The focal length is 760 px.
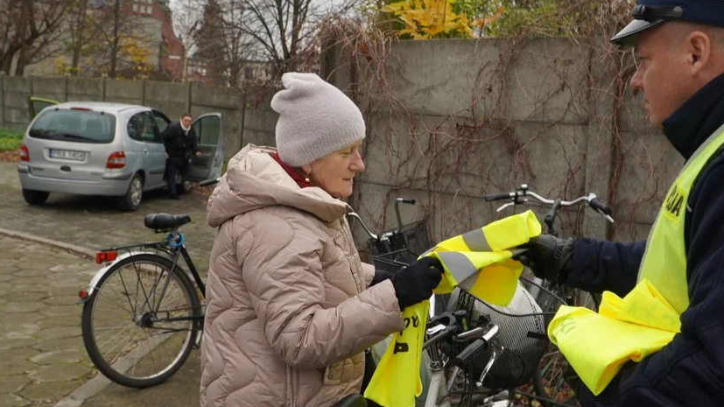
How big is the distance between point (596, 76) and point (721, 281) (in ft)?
12.9

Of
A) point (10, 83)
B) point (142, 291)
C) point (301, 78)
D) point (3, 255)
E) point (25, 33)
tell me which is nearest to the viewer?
point (301, 78)

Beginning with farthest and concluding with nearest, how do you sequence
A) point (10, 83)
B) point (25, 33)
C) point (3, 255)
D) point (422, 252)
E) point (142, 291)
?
point (25, 33) > point (10, 83) > point (3, 255) > point (142, 291) > point (422, 252)

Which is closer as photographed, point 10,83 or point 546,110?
point 546,110

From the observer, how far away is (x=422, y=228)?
4501 mm

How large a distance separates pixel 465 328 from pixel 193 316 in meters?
3.07

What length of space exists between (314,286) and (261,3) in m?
14.7

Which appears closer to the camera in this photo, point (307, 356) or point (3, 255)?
point (307, 356)

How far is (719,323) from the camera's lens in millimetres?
1307

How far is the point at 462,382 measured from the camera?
2.84 metres

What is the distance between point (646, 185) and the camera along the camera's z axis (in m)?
4.87

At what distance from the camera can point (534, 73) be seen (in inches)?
209

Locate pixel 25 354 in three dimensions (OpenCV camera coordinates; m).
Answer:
(-2.54, 1.14, 5.88)

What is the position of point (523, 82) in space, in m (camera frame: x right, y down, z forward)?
(1.16, -0.87, 5.36)

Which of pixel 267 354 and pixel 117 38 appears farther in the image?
pixel 117 38

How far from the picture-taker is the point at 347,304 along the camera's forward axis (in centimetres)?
222

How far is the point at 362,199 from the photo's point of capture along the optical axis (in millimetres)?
6411

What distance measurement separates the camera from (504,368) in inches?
125

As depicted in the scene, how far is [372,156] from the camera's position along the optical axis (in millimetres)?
6265

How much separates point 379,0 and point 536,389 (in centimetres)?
401

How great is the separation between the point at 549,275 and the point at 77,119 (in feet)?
36.9

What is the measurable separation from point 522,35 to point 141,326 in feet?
10.9

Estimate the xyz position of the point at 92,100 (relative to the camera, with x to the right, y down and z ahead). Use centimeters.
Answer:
(-744, -286, 2132)
